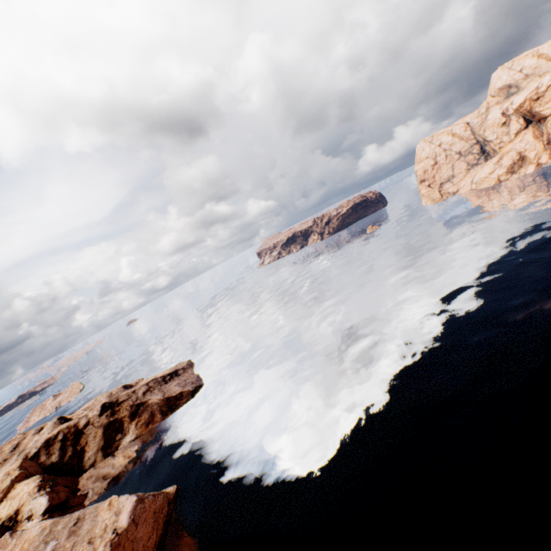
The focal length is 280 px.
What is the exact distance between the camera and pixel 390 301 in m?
62.0

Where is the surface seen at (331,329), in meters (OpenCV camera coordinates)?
(12.83, 12.43, 63.66)

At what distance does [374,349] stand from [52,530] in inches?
1993

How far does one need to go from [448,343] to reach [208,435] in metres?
43.2

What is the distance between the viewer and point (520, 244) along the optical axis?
57.3 meters

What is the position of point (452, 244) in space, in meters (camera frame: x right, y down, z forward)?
(47.76, -8.48, 74.38)

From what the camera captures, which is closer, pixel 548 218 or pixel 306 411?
pixel 306 411

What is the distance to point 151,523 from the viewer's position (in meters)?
31.9

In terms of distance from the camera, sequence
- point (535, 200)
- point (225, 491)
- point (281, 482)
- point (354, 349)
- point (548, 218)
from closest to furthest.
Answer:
1. point (281, 482)
2. point (225, 491)
3. point (354, 349)
4. point (548, 218)
5. point (535, 200)

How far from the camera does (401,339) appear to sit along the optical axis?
157 feet

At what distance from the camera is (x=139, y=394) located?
65.7m

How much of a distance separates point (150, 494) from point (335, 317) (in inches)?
1922

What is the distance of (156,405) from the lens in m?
63.6

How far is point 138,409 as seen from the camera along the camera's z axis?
63.2 metres

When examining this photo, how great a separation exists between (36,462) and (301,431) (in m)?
58.5

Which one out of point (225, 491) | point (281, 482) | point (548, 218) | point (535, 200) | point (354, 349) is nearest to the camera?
point (281, 482)

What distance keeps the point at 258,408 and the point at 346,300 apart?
122ft

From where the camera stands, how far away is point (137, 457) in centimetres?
5403

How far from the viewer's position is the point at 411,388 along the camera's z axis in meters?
37.2

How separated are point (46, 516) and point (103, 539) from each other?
25588 mm

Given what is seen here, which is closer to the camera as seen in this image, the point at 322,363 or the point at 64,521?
the point at 64,521

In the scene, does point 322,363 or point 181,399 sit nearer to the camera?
point 322,363

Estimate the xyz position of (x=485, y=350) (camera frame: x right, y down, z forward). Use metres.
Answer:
(28.27, 10.12, 37.00)
